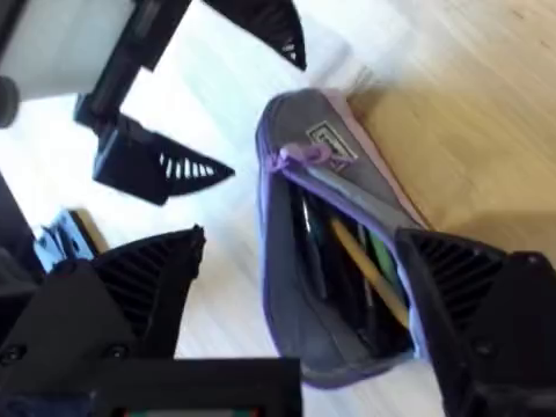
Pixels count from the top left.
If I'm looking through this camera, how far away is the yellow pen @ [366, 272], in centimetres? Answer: I'd estimate 30.7 cm.
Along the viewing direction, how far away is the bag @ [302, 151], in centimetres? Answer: Close to 27.8 cm.
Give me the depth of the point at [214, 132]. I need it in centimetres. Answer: 41.8 cm from the camera.
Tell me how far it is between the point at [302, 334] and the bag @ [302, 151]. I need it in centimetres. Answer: About 12.5 cm apart.
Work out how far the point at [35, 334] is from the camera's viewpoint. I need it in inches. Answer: About 4.7 in.
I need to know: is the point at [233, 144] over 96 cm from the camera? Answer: Nope.
